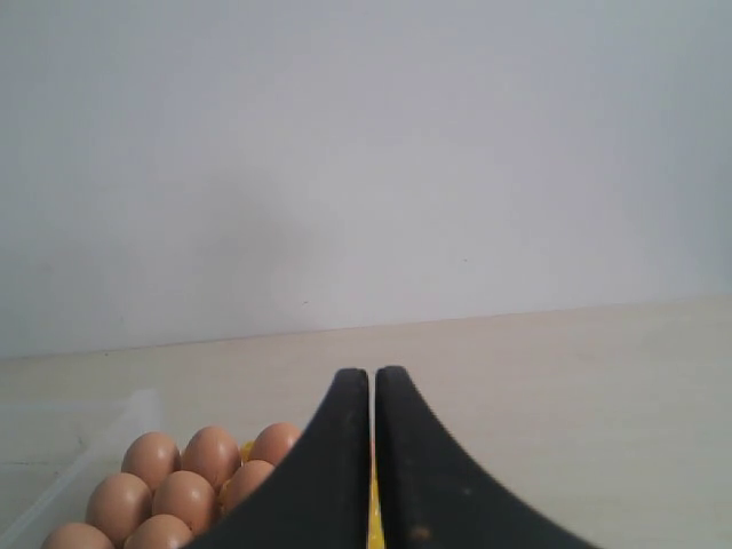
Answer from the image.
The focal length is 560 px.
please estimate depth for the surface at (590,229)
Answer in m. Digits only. 0.672
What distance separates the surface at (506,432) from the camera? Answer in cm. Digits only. 49.3
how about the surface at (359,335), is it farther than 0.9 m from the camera nope
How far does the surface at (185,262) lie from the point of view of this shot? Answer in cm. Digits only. 70.8
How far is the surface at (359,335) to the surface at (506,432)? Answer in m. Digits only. 0.253
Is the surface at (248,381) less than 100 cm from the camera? yep
